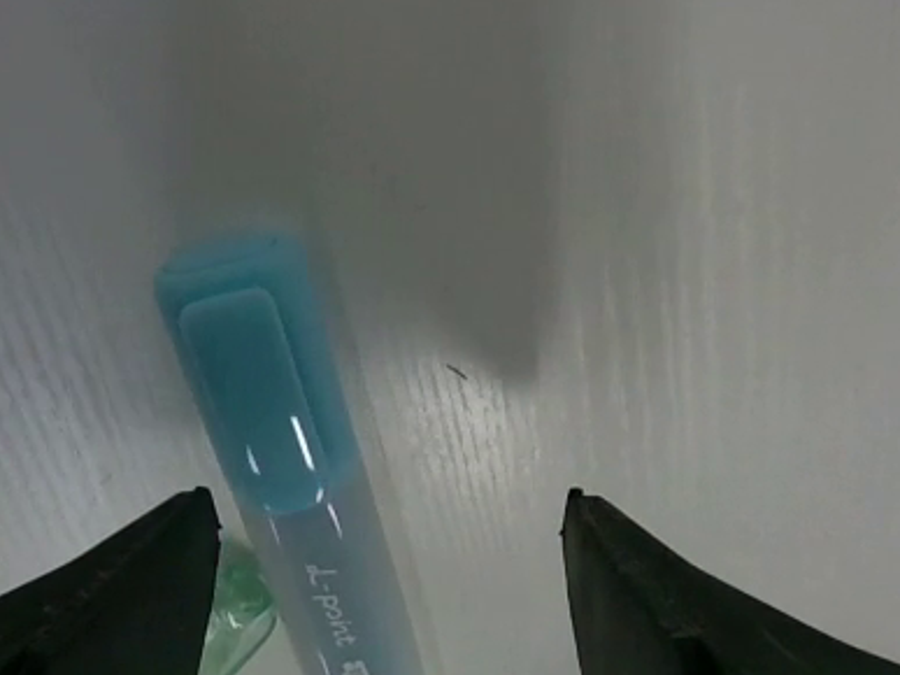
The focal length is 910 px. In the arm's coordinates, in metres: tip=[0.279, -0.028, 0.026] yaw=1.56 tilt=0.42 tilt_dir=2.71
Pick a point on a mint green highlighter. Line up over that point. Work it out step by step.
Mint green highlighter: pixel (229, 634)
Where the gripper would land: (369, 444)
Error right in the picture: about -0.031 m
Error up in the picture: about -0.043 m
Picture right, in the arm's axes = (cos(yaw), sin(yaw)) = (cos(1.56), sin(1.56)) = (0.011, 1.000)
Picture up, in the arm's axes = (-sin(yaw), cos(yaw)) = (-1.000, 0.011)
Move = error right * picture right + error up * picture up = -0.031 * (0.011, 1.000) + (-0.043) * (-1.000, 0.011) = (0.043, -0.031) m
New position = tip + move = (0.279, -0.028) + (0.043, -0.031) = (0.322, -0.059) m
Length of the move = sqrt(0.043^2 + (-0.031)^2) = 0.053 m
Already lined up (within 0.02 m)? 0.053 >= 0.02, so no
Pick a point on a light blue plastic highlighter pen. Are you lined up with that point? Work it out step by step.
Light blue plastic highlighter pen: pixel (284, 471)
Where the gripper would land: (369, 444)
Error right in the picture: about -0.016 m
Error up in the picture: about 0.003 m
Picture right, in the arm's axes = (cos(yaw), sin(yaw)) = (cos(1.56), sin(1.56)) = (0.011, 1.000)
Picture up, in the arm's axes = (-sin(yaw), cos(yaw)) = (-1.000, 0.011)
Move = error right * picture right + error up * picture up = -0.016 * (0.011, 1.000) + 0.003 * (-1.000, 0.011) = (-0.003, -0.016) m
New position = tip + move = (0.279, -0.028) + (-0.003, -0.016) = (0.276, -0.044) m
Length of the move = sqrt((-0.003)^2 + (-0.016)^2) = 0.016 m
Lined up (within 0.02 m)? 0.016 < 0.02, so yes
